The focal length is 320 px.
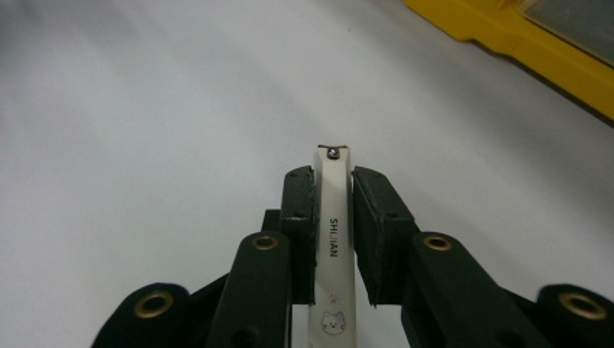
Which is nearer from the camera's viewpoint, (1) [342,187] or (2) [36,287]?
(1) [342,187]

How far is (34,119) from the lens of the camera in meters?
0.192

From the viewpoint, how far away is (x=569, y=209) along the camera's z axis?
0.491 ft

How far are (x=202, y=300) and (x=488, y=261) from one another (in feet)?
0.427

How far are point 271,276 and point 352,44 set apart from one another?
0.613ft

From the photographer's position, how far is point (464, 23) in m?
0.193

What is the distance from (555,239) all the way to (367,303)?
93 millimetres

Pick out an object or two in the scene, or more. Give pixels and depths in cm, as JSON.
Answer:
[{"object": "slim white nail clipper", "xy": [332, 239], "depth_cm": 8.0}]

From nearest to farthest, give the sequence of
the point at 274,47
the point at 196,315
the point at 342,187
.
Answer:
the point at 196,315 < the point at 342,187 < the point at 274,47

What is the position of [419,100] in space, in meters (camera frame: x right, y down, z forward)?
(0.066, -0.043, 0.184)

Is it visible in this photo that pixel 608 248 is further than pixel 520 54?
No

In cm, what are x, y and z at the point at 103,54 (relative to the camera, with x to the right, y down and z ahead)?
(-14.1, -8.3, 21.6)

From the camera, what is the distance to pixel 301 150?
17.3cm

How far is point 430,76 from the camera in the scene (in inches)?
7.56

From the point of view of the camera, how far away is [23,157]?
180 mm

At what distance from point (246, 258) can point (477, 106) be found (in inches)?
6.71

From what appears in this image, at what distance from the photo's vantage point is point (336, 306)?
7.5cm

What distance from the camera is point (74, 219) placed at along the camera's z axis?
160mm
